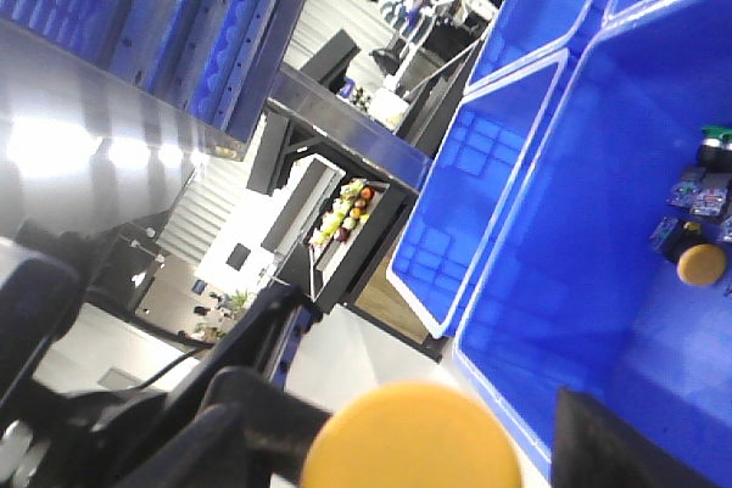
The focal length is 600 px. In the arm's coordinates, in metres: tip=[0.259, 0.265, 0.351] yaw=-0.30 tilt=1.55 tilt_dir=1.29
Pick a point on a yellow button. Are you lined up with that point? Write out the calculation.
Yellow button: at (412, 481)
Spot straight below the gripper: (401, 442)
Offset right in the picture ~ 0.005 m
Offset up in the picture ~ -0.017 m
Picture right, in the arm's axes = (cos(yaw), sin(yaw)) = (cos(-0.30), sin(-0.30)) = (0.955, -0.296)
Picture up, in the arm's axes = (-sin(yaw), cos(yaw)) = (0.296, 0.955)
Move = offset right * picture right + offset up * picture up = 0.005 * (0.955, -0.296) + (-0.017) * (0.296, 0.955) = (0.000, -0.018) m
Target = tip + move = (0.259, 0.265) + (0.000, -0.018) = (0.259, 0.247) m
Length of the move = sqrt(0.000**2 + (-0.018)**2) = 0.018 m
Lined up (within 0.02 m)? 0.018 < 0.02, so yes
